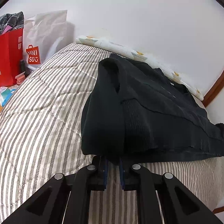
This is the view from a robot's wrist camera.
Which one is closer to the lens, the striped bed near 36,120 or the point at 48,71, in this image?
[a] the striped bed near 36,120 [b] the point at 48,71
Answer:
[a] the striped bed near 36,120
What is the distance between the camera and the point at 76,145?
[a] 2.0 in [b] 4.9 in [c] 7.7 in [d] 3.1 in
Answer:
[b] 4.9 in
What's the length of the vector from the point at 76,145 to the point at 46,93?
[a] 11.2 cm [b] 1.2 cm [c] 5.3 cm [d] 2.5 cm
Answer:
[a] 11.2 cm
